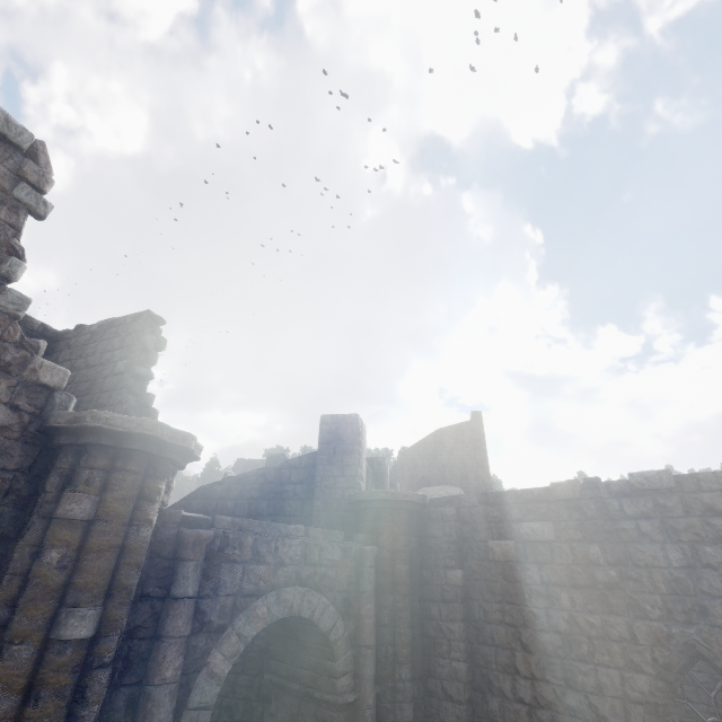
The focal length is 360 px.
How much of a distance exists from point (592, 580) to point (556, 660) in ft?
5.57

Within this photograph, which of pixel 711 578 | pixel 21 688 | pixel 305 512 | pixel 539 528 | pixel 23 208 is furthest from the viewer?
pixel 305 512

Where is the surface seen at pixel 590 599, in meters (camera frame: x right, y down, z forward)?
(4.54, 4.72, 7.14)

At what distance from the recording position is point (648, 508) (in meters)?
7.03

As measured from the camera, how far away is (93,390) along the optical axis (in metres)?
8.96

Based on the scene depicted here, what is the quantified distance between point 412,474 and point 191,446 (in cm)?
3938

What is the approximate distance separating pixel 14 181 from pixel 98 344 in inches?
205

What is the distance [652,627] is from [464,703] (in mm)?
4128

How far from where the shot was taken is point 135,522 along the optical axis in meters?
5.27

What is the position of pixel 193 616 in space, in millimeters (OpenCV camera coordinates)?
(-2643, 4031, 5695)

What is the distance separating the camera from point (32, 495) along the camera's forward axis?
5.25m

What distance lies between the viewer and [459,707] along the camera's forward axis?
25.2ft

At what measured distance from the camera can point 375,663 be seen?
7.93 metres

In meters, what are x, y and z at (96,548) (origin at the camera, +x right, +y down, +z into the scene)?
(-3.50, 2.48, 4.77)

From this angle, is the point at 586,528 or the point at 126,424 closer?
the point at 126,424

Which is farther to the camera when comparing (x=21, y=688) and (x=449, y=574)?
(x=449, y=574)

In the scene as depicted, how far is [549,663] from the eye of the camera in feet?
23.5

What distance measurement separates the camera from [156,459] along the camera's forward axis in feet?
18.8

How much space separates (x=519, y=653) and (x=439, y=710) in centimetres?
225

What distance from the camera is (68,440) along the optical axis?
5.23 m

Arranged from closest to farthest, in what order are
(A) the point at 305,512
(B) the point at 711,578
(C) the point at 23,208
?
(C) the point at 23,208 < (B) the point at 711,578 < (A) the point at 305,512

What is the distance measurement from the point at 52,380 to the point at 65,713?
14.0ft
